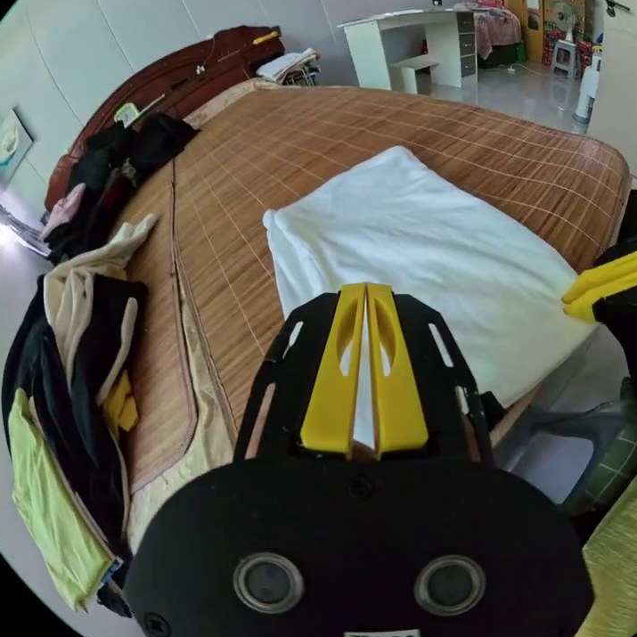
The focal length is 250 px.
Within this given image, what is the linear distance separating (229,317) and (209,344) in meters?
0.045

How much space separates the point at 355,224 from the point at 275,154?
0.390 m

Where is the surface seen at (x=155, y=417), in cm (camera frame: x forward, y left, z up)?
(31.4, 23.8, -14.4)

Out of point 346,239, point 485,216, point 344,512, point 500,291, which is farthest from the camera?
point 346,239

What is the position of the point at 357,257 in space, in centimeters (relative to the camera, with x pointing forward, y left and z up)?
(27.3, -4.3, 6.8)

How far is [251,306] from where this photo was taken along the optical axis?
328 mm

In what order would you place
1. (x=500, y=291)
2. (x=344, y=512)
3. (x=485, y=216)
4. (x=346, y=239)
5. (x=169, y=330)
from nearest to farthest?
(x=344, y=512) → (x=500, y=291) → (x=485, y=216) → (x=346, y=239) → (x=169, y=330)

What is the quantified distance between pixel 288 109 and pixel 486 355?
0.984m

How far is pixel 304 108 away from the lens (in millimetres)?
653

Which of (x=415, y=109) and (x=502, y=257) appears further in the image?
(x=415, y=109)

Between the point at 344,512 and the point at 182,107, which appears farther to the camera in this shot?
the point at 182,107

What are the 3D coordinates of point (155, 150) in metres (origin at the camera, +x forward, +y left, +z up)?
(1.002, 0.903, 0.835)

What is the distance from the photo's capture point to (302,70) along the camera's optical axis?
1.195 metres

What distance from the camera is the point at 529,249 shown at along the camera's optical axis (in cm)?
17.6

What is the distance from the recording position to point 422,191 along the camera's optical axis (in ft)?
0.933

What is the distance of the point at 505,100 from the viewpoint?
3.800 ft

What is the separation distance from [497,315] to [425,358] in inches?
5.60

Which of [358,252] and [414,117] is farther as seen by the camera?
[414,117]

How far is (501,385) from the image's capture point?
0.149 metres

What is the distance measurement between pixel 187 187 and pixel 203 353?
0.616m

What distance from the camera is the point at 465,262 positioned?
0.209m

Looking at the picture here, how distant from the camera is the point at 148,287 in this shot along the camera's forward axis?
18.81 inches

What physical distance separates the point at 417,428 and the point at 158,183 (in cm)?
123.6
